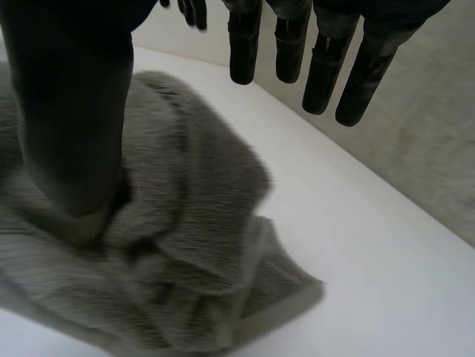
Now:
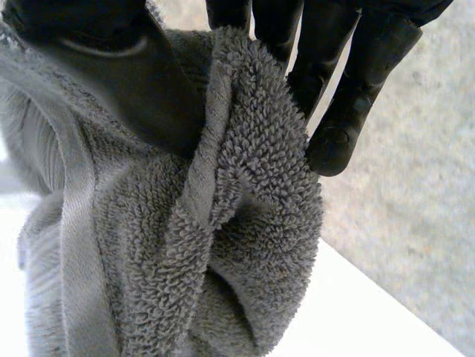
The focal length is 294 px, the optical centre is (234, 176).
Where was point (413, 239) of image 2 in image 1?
out of view
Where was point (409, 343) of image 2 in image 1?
out of view
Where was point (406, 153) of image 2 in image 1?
out of view
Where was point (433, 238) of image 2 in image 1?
out of view
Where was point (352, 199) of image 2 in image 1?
out of view
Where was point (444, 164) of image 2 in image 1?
out of view
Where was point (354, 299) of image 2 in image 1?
out of view
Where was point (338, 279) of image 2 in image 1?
out of view
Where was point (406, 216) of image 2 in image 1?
out of view
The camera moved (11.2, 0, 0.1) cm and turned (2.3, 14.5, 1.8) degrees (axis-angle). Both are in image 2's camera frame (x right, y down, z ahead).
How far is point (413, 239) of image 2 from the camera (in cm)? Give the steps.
In image 1: out of view, so can't triangulate
Depth ≈ 60.3 cm
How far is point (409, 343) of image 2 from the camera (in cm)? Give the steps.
In image 1: out of view, so can't triangulate
Depth ≈ 53.0 cm
